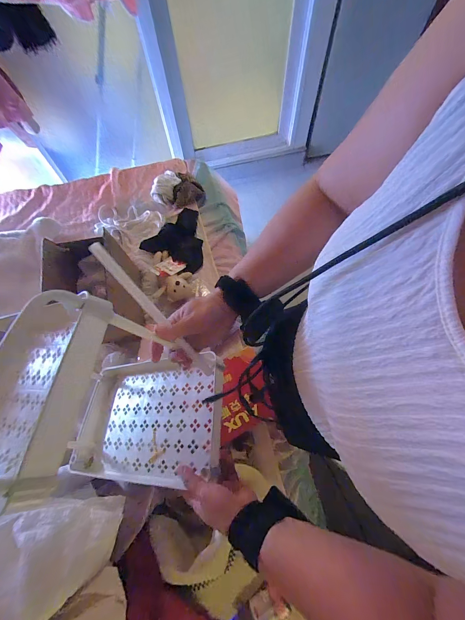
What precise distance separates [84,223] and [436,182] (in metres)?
1.020

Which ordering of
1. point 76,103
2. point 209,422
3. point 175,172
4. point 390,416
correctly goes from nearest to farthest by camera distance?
point 390,416 < point 209,422 < point 175,172 < point 76,103

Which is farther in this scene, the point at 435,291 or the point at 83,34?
the point at 83,34

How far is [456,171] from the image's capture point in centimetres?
14.5

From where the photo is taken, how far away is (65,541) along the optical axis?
0.401 metres

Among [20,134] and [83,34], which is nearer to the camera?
[83,34]

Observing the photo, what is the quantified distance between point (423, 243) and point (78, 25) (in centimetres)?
142.6

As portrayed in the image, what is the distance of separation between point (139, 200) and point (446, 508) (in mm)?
1026

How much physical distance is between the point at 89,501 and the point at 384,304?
22.11 inches

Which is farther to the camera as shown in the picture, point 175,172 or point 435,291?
point 175,172

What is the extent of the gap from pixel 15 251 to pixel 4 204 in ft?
0.986

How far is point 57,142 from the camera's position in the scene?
137.7 cm

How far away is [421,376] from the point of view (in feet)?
0.500

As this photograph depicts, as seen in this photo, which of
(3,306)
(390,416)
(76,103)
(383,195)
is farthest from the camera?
(76,103)

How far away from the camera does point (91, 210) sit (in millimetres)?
916

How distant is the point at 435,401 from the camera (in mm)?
145

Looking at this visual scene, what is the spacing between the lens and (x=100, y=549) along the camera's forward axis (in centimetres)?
41.7

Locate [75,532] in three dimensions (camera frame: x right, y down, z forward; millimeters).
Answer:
(-246, 348, 415)

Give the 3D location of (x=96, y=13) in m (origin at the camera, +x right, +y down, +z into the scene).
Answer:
(-0.488, -1.068, 0.954)

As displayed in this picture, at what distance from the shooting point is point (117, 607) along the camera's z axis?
0.382 metres

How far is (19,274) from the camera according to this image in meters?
0.809

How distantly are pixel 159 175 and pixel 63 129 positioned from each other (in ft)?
2.927

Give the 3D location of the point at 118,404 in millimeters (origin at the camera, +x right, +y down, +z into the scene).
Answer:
(-240, 197, 556)
